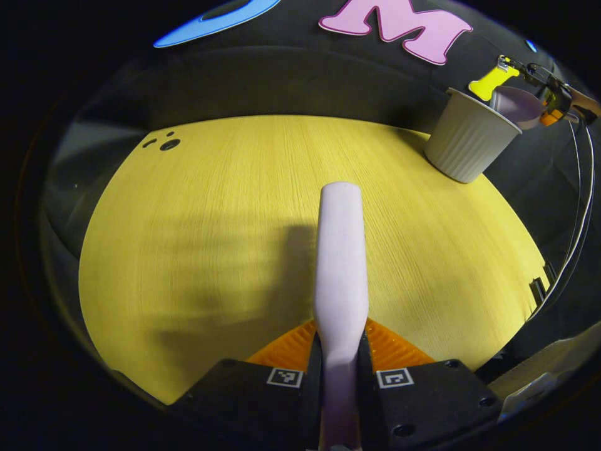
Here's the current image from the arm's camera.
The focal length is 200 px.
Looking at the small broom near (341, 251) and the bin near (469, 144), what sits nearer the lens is the small broom.
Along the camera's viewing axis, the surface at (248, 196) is 25.1 centimeters out.
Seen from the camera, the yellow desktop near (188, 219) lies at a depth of 22.5 centimeters.
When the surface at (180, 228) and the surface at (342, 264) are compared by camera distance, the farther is the surface at (180, 228).
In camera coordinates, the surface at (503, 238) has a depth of 25.0 centimeters.
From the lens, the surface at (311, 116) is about 41.2 centimeters away.
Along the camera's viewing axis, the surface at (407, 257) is 21.6 centimeters out.
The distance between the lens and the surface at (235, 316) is 16.6 centimeters.
